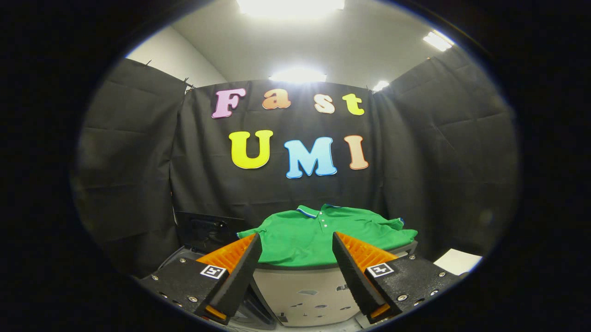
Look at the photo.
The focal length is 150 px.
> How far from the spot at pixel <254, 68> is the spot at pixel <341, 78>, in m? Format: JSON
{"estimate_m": 1.581}
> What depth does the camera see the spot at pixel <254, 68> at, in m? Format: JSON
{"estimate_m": 1.947}
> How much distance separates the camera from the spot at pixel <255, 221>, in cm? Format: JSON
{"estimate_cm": 94.3}
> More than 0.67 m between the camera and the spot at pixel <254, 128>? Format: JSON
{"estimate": true}
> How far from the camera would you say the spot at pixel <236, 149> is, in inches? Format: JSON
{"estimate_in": 39.8}
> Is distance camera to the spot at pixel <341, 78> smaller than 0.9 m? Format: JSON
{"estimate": false}
